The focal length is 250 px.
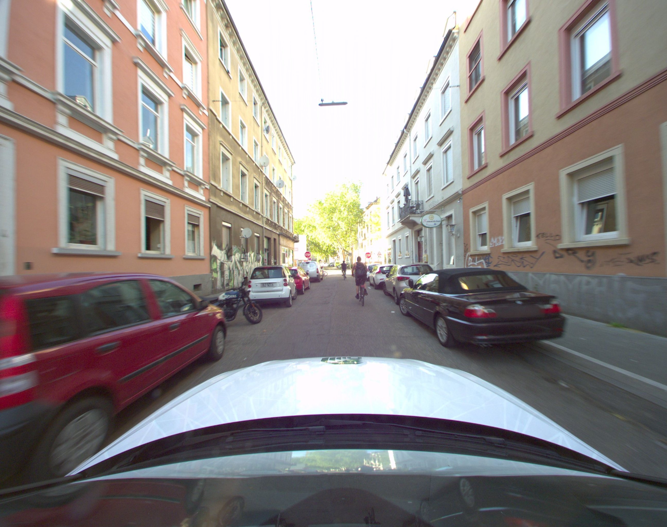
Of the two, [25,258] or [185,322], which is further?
[25,258]

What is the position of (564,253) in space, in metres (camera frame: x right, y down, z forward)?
(5.78, -0.21, 6.36)

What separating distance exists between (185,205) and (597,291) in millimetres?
12910

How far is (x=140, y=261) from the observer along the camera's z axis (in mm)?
7676

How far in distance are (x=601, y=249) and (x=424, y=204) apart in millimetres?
11814

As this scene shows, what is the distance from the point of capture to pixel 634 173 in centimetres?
480

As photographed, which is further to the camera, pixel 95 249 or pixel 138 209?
pixel 138 209

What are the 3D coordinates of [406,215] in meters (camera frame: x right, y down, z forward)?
(4.81, -3.20, 17.51)

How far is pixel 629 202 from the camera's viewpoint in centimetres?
491

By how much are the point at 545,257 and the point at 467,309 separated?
4850mm

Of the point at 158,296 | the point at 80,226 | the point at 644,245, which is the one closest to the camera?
the point at 158,296

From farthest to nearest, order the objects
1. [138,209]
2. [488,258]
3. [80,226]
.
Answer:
[488,258]
[138,209]
[80,226]

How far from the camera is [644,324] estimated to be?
4595mm

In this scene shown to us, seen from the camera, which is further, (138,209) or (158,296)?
(138,209)

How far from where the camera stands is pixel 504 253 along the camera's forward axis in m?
8.65

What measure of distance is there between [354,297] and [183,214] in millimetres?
7717

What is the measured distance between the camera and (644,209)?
4666 mm

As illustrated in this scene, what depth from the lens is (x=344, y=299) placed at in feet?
34.3

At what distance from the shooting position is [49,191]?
5279mm

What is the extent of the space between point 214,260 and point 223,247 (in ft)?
5.19

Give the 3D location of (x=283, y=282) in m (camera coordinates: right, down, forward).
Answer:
(-1.97, 0.73, 8.98)

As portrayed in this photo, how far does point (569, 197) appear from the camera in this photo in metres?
6.31

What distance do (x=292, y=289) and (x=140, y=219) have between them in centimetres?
542
